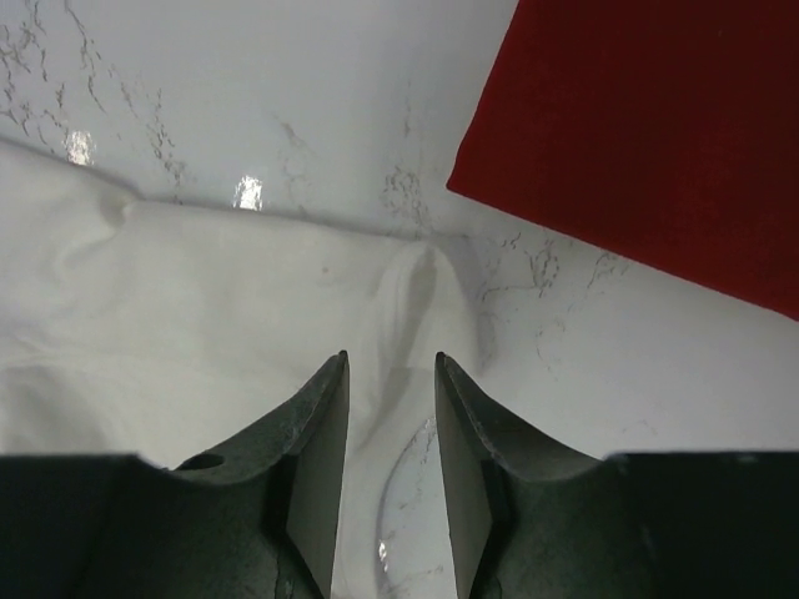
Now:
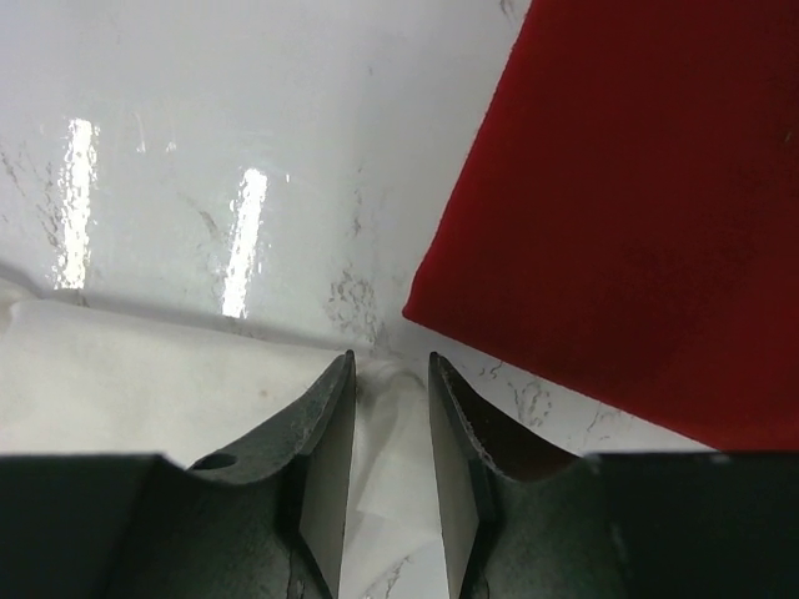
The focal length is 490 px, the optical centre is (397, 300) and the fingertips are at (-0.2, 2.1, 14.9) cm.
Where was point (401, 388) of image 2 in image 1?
[439, 261]
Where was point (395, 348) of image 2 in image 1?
[436, 228]
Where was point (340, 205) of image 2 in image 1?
[393, 114]
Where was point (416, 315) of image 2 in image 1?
[457, 186]
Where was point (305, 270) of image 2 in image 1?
[364, 167]
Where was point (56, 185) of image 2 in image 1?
[164, 107]
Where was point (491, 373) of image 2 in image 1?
[511, 244]
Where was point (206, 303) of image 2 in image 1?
[283, 198]
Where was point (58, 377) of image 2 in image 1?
[155, 268]
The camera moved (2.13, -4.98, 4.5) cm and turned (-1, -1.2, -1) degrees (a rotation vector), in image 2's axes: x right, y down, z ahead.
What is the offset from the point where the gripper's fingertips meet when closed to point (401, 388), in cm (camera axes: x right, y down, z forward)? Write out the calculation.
Match in image 1: (439, 261)
Lens distortion: small
Without the rotation = (439, 261) rotated by (1, 1.2, 1) degrees = (450, 253)
Disparity in y = 253 - 388 = -135 px
Pixels from centre = 253 - 300 = -47 px
Depth = (focal length * move down - pixels from centre * move ahead) / disparity = (490 * (-4.98) - (-47) * 4.5) / (-135) = (-2440.2 - (-211.5)) / (-135) = -2228.7 / (-135) = 16.5 cm
Right of the camera = (x - centre x) * depth / focal length = (401 - 397) * 16.5 / 490 = 0.1 cm
Down from the camera = (y - centre y) * depth / focal length = (388 - 300) * 16.5 / 490 = 3.0 cm
From the fingertips = (right, down, depth) - fingertips = (0.1, 3.0, 16.5) - (-0.2, 2.1, 14.9) = (0.3, 0.9, 1.6) cm
Is that point where the fingertips would close? no
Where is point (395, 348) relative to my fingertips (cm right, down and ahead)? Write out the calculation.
Match in image 1: (436, 228)
Lens distortion: small
Without the rotation = (436, 228) rotated by (1, 1.2, 1) degrees = (448, 220)
Disparity in y = 220 - 348 = -128 px
Pixels from centre = 220 - 300 = -80 px
Depth = (focal length * move down - pixels from centre * move ahead) / disparity = (490 * (-4.98) - (-80) * 4.5) / (-128) = (-2440.2 - (-360)) / (-128) = -2080.2 / (-128) = 16.3 cm
Right of the camera = (x - centre x) * depth / focal length = (395 - 397) * 16.3 / 490 = -0.1 cm
Down from the camera = (y - centre y) * depth / focal length = (348 - 300) * 16.3 / 490 = 1.6 cm
From the fingertips = (right, down, depth) - fingertips = (-0.1, 1.6, 16.3) - (-0.2, 2.1, 14.9) = (0.1, -0.5, 1.4) cm
Is that point where the fingertips would close? maybe
